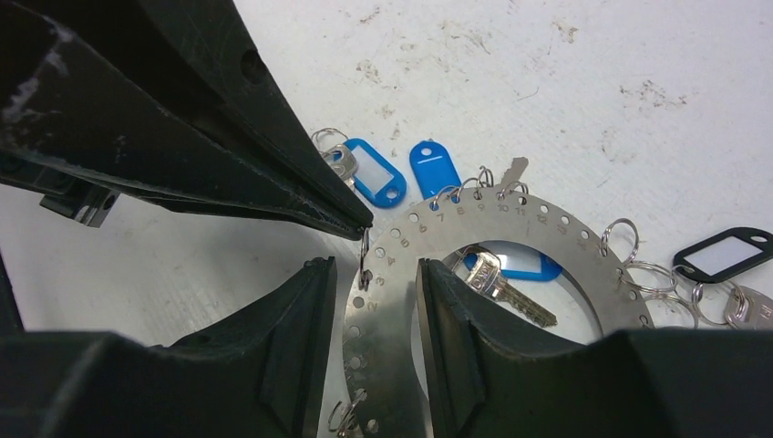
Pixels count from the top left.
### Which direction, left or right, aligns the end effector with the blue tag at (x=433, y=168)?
right

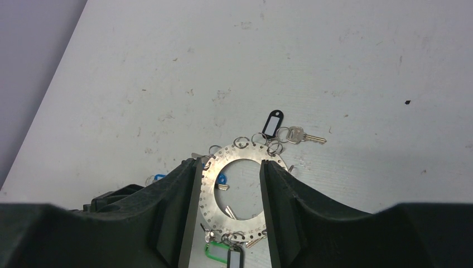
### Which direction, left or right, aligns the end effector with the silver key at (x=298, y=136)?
right

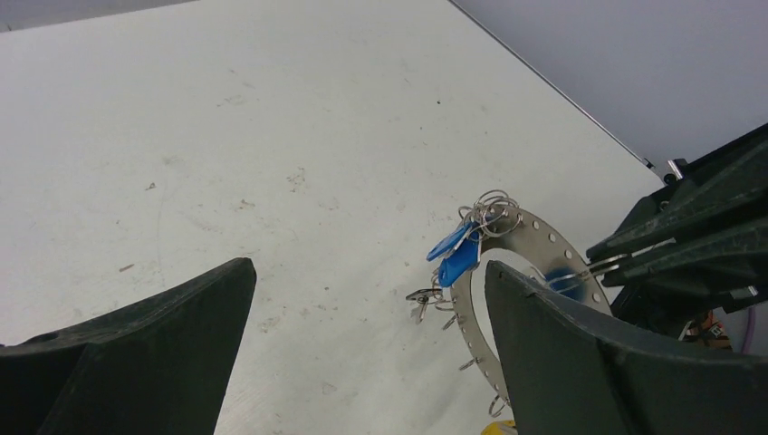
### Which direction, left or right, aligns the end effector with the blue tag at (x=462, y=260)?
right

